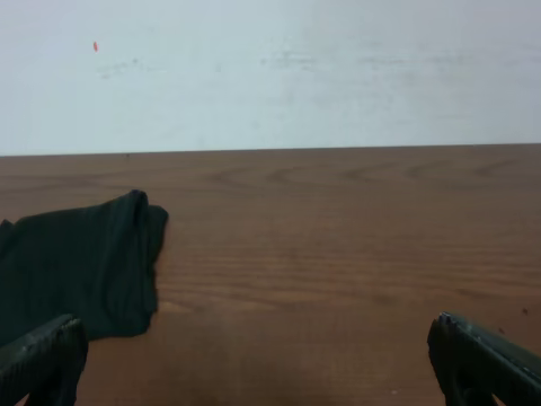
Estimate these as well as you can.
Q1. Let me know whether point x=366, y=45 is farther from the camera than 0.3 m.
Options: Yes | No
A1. Yes

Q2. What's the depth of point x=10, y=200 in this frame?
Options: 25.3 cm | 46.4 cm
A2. 46.4 cm

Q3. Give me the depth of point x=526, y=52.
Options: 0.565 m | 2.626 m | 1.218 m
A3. 0.565 m

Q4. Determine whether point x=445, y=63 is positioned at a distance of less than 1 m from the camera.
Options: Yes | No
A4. Yes

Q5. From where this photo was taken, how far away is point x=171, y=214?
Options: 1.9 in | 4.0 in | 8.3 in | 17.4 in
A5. 17.4 in

